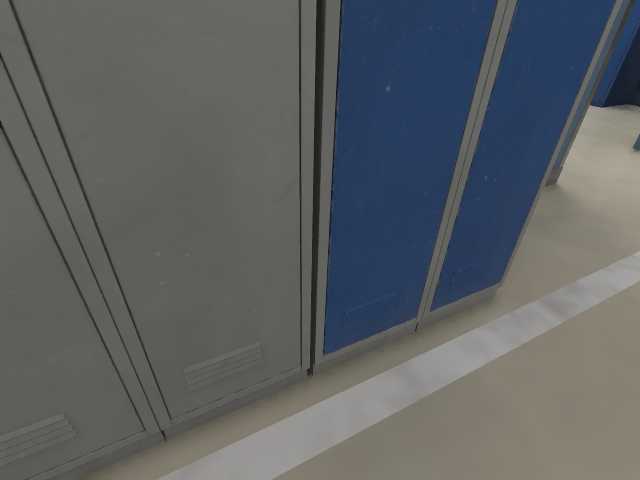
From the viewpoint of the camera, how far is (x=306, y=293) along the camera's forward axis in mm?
620

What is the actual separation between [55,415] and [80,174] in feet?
1.233

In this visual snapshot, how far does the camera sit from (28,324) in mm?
419

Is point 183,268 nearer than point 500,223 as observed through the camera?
Yes

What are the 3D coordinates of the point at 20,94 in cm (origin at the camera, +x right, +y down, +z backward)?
(-26.9, -13.1, -31.2)

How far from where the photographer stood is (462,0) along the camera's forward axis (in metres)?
0.469

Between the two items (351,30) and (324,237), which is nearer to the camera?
(351,30)

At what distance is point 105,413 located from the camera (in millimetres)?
545

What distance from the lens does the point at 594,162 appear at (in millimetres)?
2006

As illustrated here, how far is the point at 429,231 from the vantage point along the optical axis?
0.696 m

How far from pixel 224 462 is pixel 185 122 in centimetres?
59.1

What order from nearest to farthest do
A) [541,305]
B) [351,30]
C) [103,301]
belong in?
[351,30], [103,301], [541,305]

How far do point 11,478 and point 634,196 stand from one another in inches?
91.05

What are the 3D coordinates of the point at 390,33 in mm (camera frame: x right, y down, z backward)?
(90, -265, -445)

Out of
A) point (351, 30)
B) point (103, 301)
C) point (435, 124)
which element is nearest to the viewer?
point (351, 30)

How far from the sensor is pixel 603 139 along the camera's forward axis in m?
2.394

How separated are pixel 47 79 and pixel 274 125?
22.5cm

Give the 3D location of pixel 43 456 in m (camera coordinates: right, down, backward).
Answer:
(-0.423, 0.331, -0.531)

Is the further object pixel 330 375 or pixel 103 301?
pixel 330 375

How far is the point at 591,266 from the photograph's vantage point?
1.164 meters

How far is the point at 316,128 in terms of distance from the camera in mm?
483

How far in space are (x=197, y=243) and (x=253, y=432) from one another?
42.8 centimetres

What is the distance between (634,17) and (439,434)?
393.8cm
